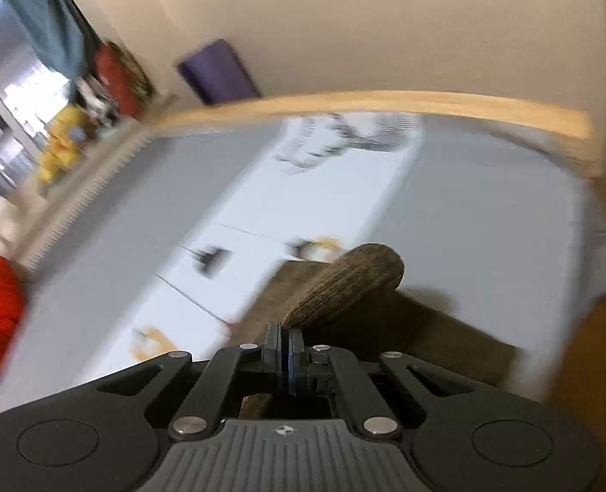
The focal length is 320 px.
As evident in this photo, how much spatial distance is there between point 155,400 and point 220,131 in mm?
927

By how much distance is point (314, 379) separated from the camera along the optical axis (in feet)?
0.301

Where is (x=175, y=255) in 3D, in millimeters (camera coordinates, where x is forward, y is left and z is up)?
(565, 235, -16)

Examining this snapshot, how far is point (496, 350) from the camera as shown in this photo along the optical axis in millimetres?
231

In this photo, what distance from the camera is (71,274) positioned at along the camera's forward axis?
30.04 inches

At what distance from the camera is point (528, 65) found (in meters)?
0.578

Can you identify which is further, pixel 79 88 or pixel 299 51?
pixel 79 88

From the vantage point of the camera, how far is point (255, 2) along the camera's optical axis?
0.925 metres

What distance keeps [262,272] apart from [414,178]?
24.7 cm

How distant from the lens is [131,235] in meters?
0.714

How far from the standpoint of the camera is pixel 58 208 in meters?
1.123

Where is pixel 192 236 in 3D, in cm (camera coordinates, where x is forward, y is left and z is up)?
(58.0, 20.6, 1.9)

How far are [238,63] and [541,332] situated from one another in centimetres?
140.0

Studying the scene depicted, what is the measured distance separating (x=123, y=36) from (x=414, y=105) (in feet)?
4.466

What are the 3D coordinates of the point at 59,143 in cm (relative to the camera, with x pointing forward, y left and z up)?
(118.9, 117.5, 51.8)

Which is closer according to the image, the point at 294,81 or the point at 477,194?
the point at 477,194

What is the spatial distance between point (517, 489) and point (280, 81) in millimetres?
1375

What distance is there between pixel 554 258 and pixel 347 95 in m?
0.490

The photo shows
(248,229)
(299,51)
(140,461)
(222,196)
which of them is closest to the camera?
(140,461)

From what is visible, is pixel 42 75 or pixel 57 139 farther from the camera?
pixel 42 75

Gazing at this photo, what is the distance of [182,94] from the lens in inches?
53.30

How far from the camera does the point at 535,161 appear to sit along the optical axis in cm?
34.7

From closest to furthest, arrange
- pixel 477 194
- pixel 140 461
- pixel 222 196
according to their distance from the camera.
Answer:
1. pixel 140 461
2. pixel 477 194
3. pixel 222 196
